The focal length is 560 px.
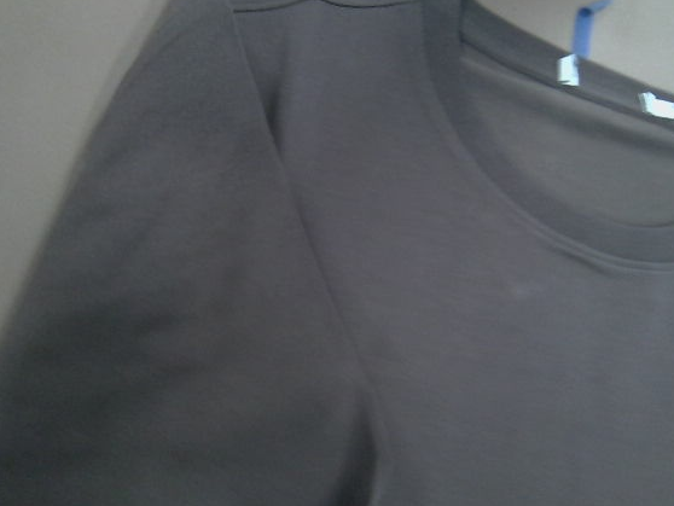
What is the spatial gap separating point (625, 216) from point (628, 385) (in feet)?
0.27

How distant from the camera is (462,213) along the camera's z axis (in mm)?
247

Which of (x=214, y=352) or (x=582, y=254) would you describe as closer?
(x=214, y=352)

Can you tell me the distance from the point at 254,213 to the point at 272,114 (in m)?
0.04

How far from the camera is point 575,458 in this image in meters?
0.23

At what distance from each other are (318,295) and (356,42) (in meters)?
0.12

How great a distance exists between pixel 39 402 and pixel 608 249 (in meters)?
0.25

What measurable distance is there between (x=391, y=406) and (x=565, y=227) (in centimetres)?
12.3

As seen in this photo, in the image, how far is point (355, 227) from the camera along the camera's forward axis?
0.23m

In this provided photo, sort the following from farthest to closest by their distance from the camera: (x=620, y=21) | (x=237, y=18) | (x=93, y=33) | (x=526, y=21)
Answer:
(x=620, y=21) > (x=526, y=21) > (x=237, y=18) > (x=93, y=33)

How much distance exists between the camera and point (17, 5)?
0.20m

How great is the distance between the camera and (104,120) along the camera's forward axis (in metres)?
0.20

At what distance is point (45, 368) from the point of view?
0.567ft

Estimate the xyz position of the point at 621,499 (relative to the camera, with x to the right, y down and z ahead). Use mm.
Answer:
(120, 104, 236)

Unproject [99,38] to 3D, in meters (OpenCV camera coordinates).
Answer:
(-0.089, -0.081, 0.212)

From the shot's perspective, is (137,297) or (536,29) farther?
(536,29)

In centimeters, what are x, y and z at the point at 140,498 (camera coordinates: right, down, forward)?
(-6.1, 7.6, 17.0)

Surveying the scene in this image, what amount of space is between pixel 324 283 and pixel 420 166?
0.07 m

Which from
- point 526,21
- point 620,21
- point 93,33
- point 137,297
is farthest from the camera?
point 620,21

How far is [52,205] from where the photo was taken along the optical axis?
0.624 ft

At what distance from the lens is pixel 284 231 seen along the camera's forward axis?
0.704ft

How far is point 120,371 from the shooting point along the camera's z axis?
0.590ft

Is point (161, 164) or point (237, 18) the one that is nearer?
point (161, 164)
